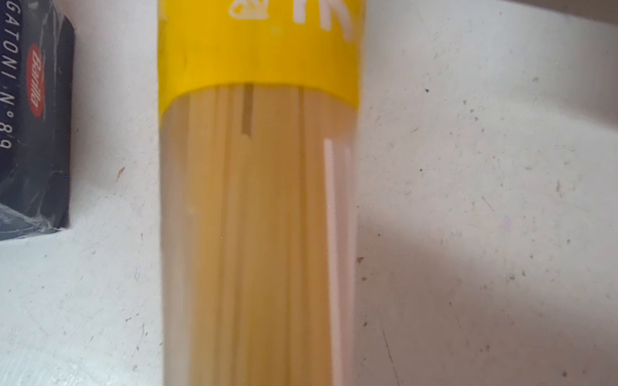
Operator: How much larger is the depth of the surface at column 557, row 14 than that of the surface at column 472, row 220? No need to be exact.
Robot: about 42 mm
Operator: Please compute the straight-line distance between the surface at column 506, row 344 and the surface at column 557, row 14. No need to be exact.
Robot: about 188 mm
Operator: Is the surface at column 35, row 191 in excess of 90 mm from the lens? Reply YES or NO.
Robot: YES
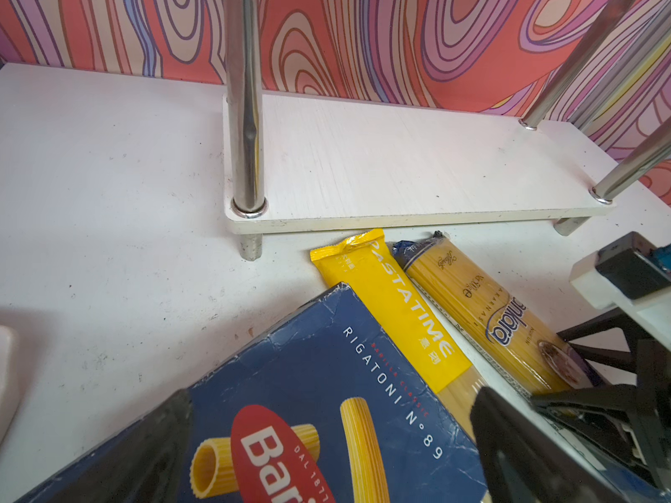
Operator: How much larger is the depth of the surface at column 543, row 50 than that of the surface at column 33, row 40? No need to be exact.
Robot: about 201 mm
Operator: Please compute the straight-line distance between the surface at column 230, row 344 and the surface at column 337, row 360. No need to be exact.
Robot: about 106 mm
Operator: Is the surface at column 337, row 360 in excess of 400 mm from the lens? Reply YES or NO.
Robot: NO
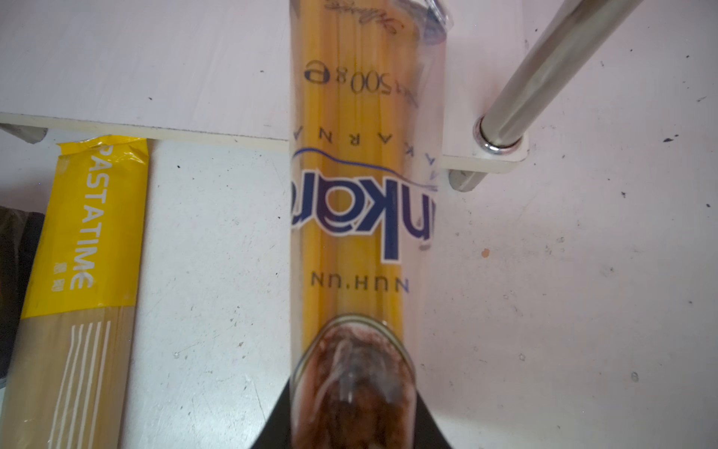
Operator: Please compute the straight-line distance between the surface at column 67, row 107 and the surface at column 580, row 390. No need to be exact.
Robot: about 446 mm
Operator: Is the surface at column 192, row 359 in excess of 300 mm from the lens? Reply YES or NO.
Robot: NO
